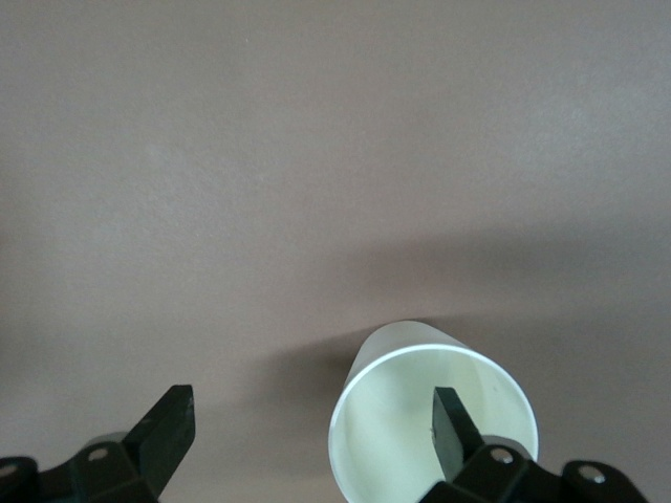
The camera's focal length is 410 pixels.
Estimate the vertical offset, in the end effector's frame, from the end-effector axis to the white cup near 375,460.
3.7cm down
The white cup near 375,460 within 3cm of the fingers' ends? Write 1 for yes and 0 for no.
0
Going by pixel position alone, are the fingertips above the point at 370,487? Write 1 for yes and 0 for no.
1
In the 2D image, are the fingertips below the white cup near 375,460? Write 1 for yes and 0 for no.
0
